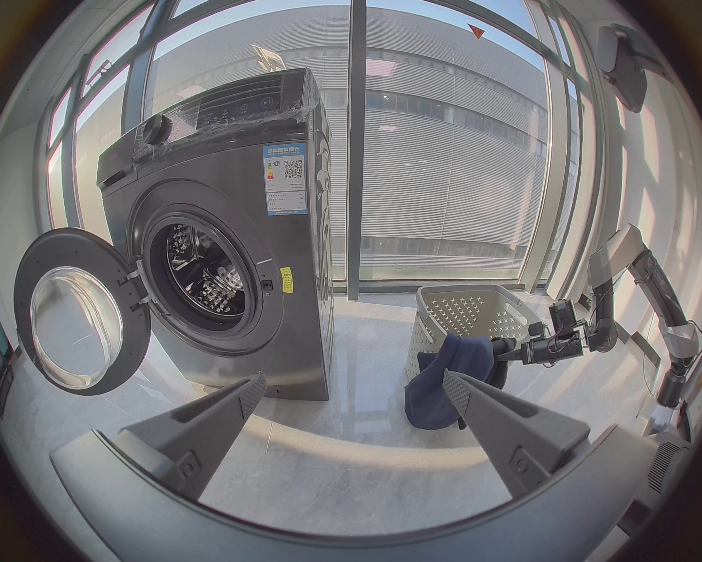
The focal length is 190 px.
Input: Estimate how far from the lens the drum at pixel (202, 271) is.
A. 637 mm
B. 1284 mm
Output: A.
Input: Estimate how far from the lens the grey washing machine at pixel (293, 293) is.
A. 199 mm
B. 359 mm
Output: B.
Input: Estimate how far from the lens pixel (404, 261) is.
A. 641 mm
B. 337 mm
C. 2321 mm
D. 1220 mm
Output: D.
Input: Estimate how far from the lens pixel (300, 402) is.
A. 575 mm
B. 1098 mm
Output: A.
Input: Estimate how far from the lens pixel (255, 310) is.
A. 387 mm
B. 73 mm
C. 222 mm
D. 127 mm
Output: A.
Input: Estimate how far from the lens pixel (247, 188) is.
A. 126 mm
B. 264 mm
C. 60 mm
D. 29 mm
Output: B.
